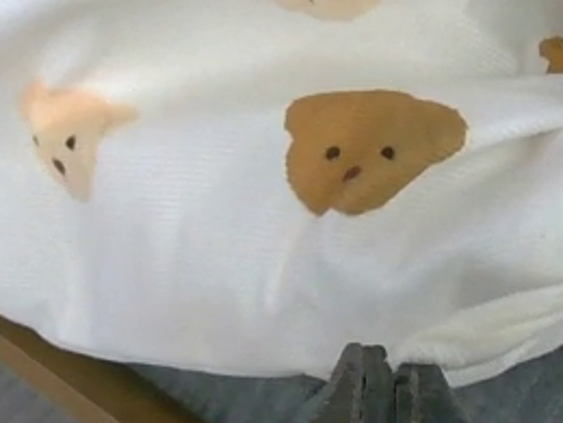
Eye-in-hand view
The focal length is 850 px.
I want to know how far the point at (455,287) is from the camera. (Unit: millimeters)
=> about 162 millimeters
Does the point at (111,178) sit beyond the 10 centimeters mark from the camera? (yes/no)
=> yes
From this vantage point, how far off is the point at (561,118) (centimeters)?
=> about 16.9 centimeters
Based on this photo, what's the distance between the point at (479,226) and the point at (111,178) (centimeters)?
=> about 8.8 centimeters
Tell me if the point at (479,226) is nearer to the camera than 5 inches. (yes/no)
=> no
